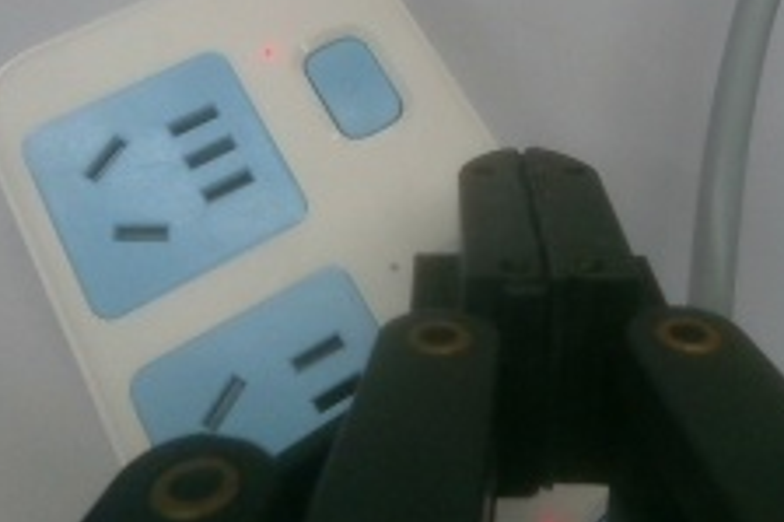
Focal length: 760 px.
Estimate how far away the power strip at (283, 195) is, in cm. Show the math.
True size ≈ 6.9 cm
Edges: (52, 294), (473, 114)
Size in pixels = √((473 - 52)² + (294 - 114)²) = 458 px
Distance = focal length · true size / size in pixels = 760 · 6.9 / 458 = 11.4 cm
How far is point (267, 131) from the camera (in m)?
0.121
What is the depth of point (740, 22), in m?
0.138
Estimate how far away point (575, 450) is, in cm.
8.0
